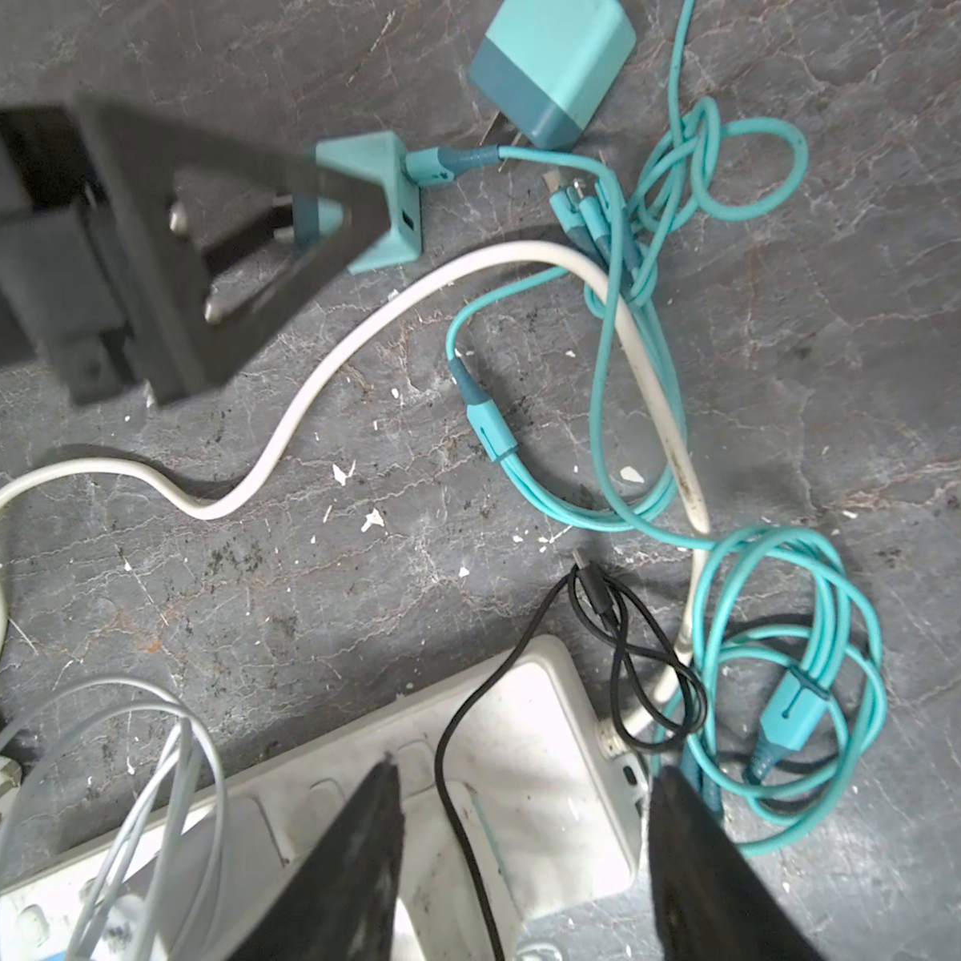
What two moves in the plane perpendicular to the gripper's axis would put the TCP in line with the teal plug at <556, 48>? Right: 13 millimeters; up: 127 millimeters
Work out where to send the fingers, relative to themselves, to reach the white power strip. Right: 10 millimeters; down: 85 millimeters; forward: 56 millimeters
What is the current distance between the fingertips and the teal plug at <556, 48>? Approximately 205 millimeters
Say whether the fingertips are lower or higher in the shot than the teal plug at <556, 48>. Lower
